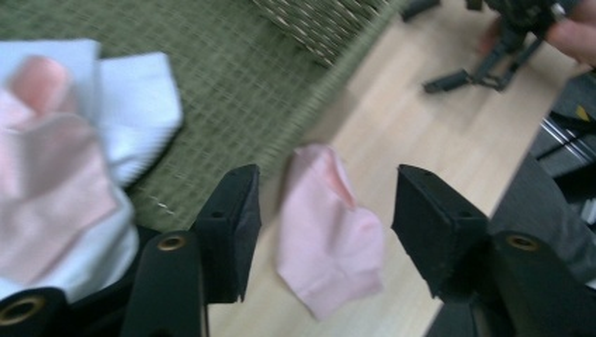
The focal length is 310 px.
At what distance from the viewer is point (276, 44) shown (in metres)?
0.281

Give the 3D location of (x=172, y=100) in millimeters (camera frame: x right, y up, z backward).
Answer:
(-100, 54, -241)

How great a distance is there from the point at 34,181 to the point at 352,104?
24.4 cm

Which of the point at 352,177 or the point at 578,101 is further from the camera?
the point at 578,101

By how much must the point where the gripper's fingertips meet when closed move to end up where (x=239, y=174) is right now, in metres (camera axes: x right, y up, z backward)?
(-0.028, 0.006, 0.017)

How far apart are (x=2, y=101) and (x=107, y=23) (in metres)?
0.130

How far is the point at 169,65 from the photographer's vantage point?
0.830 ft

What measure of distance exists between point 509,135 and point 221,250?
0.364 metres

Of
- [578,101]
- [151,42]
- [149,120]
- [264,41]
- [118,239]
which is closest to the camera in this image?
[118,239]

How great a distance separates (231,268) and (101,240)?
6.07 inches

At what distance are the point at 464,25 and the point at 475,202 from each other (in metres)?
0.204

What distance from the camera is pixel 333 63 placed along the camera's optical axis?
0.277 metres

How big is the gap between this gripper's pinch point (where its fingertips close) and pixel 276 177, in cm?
15.0

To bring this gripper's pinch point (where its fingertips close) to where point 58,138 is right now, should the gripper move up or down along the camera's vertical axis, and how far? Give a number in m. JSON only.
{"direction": "up", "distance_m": 0.025}

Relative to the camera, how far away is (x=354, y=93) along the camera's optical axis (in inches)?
11.66

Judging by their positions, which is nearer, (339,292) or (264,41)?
(339,292)

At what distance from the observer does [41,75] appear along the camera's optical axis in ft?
0.584

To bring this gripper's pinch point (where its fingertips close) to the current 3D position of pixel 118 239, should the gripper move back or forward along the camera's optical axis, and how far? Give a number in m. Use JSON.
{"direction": "forward", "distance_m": 0.081}

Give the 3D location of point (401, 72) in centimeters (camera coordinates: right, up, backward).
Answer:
(10.7, 10.0, -31.5)

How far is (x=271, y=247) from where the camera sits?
24.9 centimetres

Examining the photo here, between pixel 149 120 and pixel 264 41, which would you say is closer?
pixel 149 120

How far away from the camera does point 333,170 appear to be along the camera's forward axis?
10.85 inches

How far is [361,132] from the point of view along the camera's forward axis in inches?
11.42

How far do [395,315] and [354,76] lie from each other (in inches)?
8.78

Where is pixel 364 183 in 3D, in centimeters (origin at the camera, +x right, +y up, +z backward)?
(6.1, -1.3, -28.1)

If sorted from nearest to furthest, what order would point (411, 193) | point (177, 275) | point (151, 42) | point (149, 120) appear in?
point (177, 275) < point (411, 193) < point (149, 120) < point (151, 42)

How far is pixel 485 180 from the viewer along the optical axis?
0.311 meters
